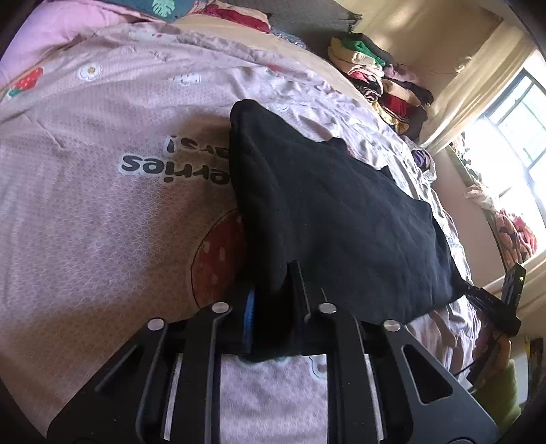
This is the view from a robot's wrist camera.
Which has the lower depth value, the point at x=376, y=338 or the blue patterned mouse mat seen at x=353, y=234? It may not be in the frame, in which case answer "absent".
absent

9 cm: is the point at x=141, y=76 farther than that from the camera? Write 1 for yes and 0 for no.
1

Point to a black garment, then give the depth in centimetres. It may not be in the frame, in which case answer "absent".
x=328, y=212, 17.2 cm

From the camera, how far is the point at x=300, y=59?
It's roughly 80.3 cm from the lens.

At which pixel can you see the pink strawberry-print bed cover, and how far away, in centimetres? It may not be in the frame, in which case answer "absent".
x=102, y=212, 10.4 cm

